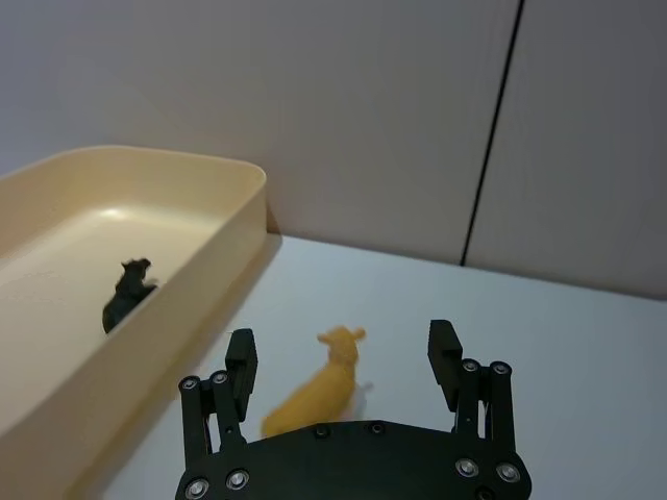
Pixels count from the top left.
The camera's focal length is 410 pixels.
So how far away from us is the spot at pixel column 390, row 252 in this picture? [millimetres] 442 millimetres
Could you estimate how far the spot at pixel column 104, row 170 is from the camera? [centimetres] 46.6 centimetres
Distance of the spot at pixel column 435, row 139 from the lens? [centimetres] 35.8 centimetres
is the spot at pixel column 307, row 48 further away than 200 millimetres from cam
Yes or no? yes
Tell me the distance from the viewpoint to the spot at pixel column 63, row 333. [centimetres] 33.4 centimetres
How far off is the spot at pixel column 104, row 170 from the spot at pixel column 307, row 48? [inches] 11.0 inches
